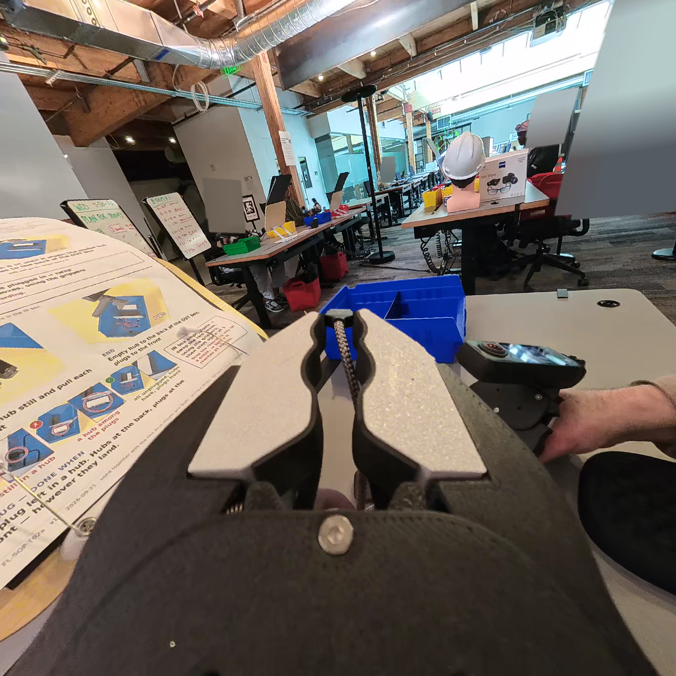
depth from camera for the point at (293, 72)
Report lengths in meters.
3.844
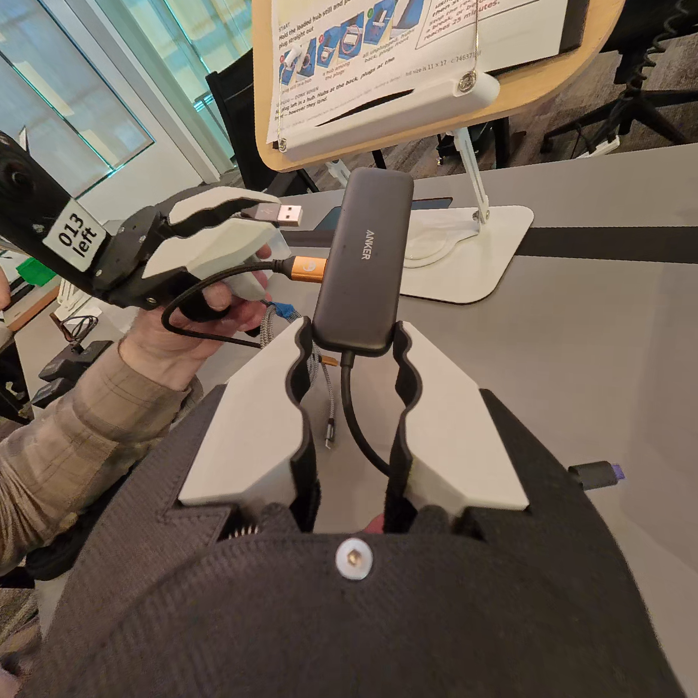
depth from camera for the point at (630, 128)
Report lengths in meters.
1.469
